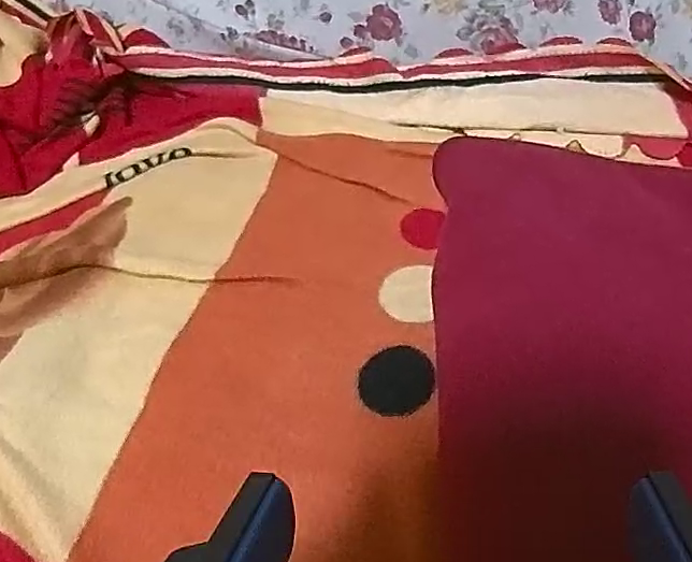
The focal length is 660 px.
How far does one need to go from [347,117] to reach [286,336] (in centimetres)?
19.8

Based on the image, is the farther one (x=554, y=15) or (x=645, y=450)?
(x=554, y=15)

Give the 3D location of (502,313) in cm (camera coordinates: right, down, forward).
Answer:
(4.3, 0.9, 17.9)

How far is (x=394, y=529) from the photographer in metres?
0.188

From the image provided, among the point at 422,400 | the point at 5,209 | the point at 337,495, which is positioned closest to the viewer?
the point at 337,495

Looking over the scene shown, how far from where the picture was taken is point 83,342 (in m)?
0.255

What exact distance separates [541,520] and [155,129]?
35.9 centimetres

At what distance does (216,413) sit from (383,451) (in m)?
0.061

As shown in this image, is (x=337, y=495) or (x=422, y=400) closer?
(x=337, y=495)

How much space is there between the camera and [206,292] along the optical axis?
27.6 cm

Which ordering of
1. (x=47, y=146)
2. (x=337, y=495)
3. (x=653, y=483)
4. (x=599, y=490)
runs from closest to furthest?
(x=653, y=483)
(x=599, y=490)
(x=337, y=495)
(x=47, y=146)

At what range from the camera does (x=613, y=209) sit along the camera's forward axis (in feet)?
0.656

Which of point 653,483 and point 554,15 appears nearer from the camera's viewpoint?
point 653,483

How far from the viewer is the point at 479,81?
408 millimetres

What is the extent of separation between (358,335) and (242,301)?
5.3cm

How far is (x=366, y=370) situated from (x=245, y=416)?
0.046 meters

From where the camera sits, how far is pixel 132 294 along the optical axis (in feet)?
0.902

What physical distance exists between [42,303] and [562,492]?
235mm

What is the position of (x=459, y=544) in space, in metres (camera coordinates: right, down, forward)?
(0.024, 0.060, 0.141)

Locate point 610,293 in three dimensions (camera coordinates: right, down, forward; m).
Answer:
(0.074, 0.003, 0.175)

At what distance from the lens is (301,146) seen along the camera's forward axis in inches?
14.96

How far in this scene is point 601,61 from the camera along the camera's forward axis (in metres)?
0.394

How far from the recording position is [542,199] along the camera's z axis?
207 mm
